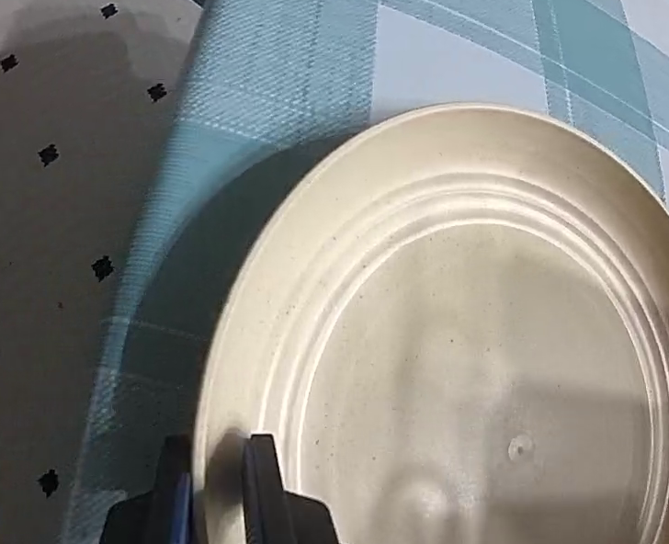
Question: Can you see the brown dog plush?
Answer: nope

